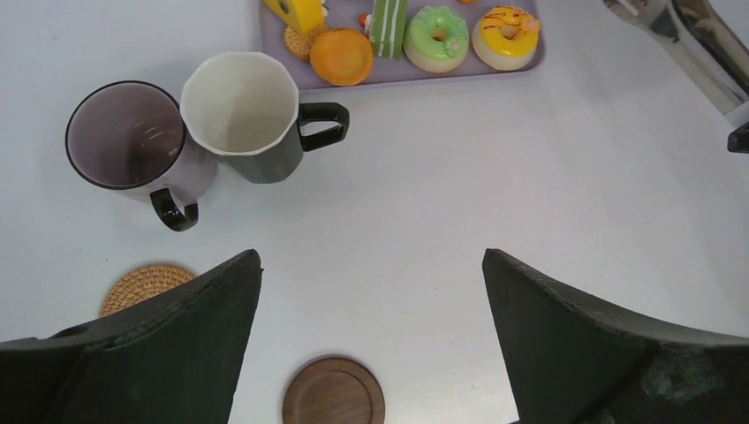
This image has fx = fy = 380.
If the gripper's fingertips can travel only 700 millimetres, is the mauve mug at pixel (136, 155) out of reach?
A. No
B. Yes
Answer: A
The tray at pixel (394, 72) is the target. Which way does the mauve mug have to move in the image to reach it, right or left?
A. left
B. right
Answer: B
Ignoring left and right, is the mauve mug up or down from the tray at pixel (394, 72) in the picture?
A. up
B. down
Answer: B
